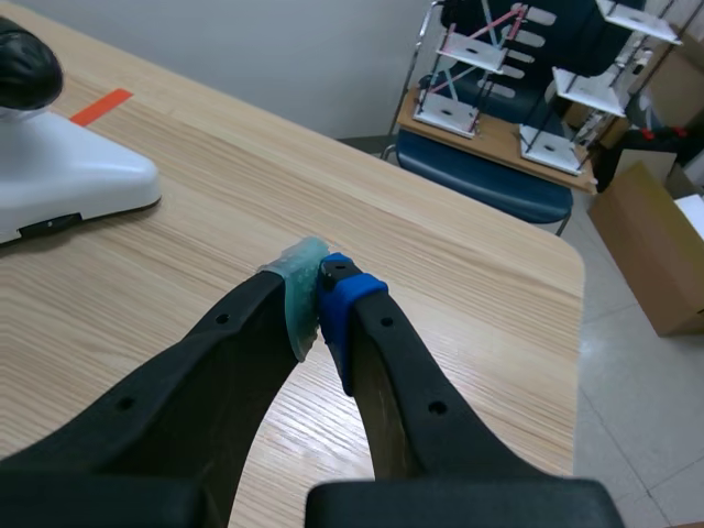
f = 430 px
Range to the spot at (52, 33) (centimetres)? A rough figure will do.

Approximately 53 centimetres

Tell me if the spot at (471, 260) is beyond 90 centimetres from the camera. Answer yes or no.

No

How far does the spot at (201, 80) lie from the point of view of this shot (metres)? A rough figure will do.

Approximately 1.14 metres

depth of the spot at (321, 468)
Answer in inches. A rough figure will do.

Approximately 12 inches

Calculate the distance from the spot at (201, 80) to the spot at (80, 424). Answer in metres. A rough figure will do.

Approximately 1.25 metres

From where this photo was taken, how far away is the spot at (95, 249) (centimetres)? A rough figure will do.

Approximately 36 centimetres

